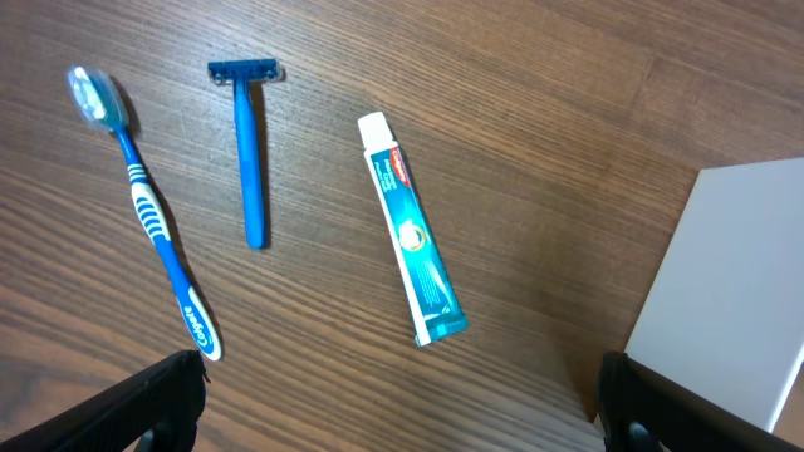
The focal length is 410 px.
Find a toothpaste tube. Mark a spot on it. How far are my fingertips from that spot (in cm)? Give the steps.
Where the fingertips would meet: at (398, 371), depth ≈ 9.5 cm
Toothpaste tube: at (440, 319), depth ≈ 25.5 cm
Forward = object depth − fingertip depth = 25.5 − 9.5 = 16.0 cm
Right of the fingertips ≈ 2.4 cm
Down from the fingertips ≈ 2.4 cm
Straight-line distance = √(forward² + right² + down²) = √(16.0² + 2.4² + 2.4²) = 16.4 cm
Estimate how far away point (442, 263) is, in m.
0.26
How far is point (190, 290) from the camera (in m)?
0.25
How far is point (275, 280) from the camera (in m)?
0.26
